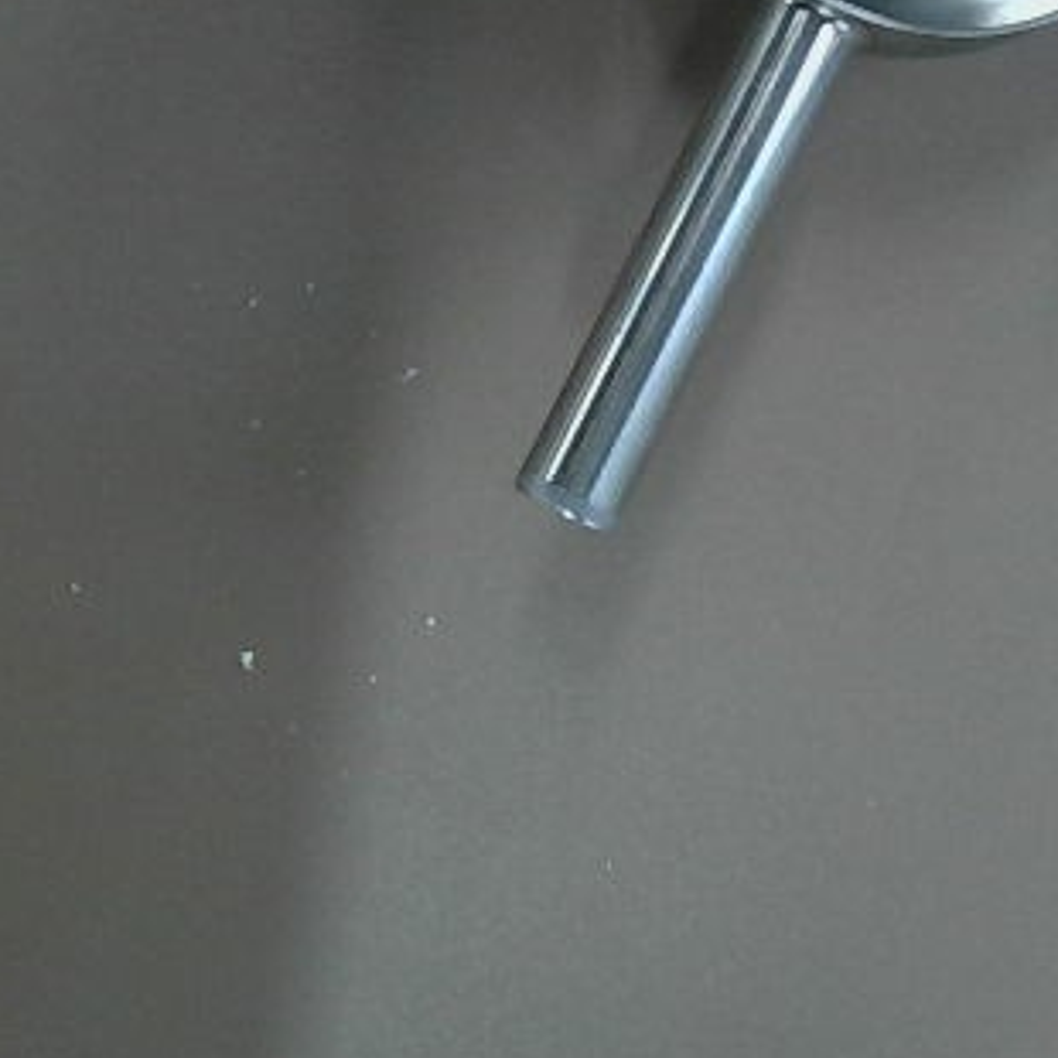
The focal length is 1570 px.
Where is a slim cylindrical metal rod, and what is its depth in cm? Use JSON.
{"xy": [619, 390], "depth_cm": 25.8}
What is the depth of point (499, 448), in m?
0.31
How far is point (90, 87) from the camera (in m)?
0.30
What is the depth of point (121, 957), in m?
0.32
